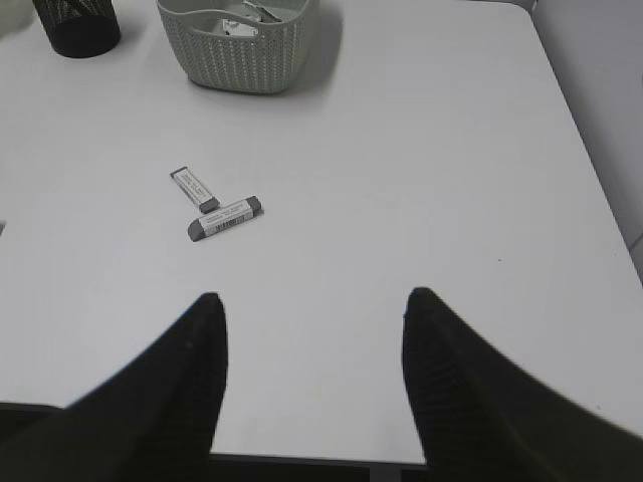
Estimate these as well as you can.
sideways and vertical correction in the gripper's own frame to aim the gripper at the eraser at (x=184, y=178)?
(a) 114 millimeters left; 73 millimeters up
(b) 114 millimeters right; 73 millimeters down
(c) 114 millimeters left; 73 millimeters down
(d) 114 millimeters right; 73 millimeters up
c
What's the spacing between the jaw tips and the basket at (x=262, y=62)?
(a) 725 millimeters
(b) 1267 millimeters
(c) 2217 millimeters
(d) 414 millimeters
d
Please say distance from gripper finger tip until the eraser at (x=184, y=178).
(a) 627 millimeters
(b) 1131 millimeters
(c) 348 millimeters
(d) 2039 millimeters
c
